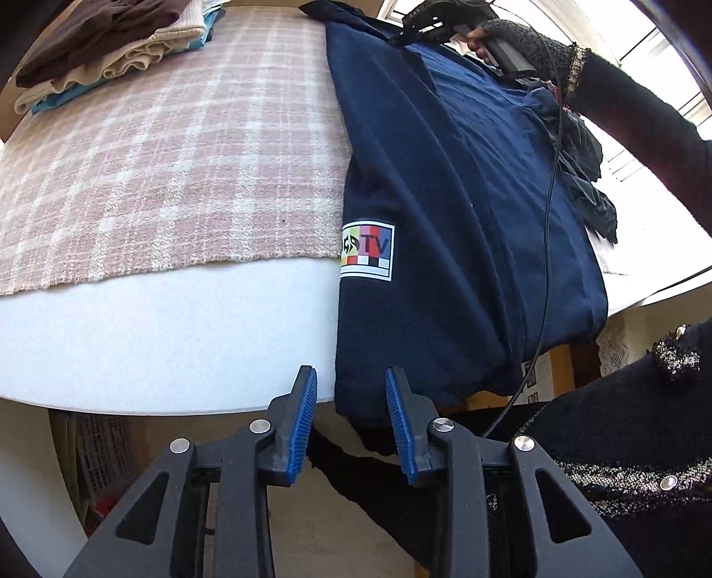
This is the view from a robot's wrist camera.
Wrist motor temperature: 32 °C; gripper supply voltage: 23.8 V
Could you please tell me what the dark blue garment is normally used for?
Wearing as clothing

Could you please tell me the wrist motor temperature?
The wrist motor temperature is 32 °C.

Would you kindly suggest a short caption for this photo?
Gripper facing fabrics on a white table

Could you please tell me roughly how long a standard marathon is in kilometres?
About 42.2 kilometres

How long would a straight line from the plaid cloth near (178, 147) to the navy shirt near (450, 214) be, in centimetres?
18.3

Who's closer to the camera, the spot at pixel (558, 271) or the navy shirt near (450, 214)?
navy shirt near (450, 214)

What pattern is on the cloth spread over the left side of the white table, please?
A plaid check

